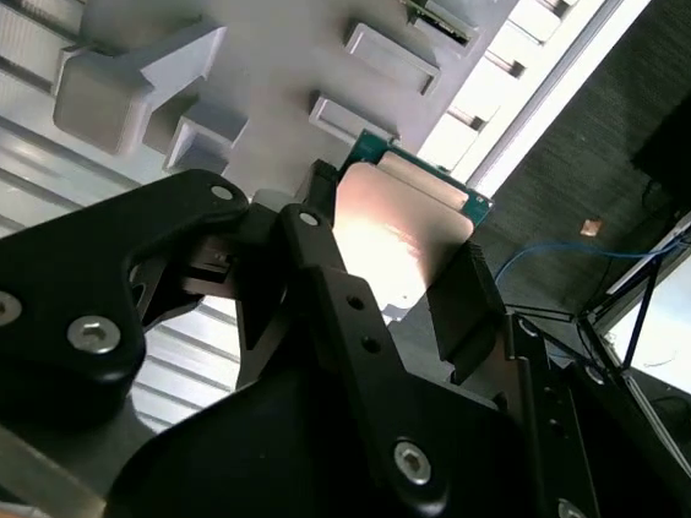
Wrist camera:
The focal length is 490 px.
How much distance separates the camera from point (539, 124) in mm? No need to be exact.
318
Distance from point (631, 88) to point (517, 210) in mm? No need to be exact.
375
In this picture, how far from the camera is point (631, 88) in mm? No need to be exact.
1098
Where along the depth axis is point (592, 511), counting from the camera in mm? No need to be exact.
71
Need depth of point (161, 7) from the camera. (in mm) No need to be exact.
280
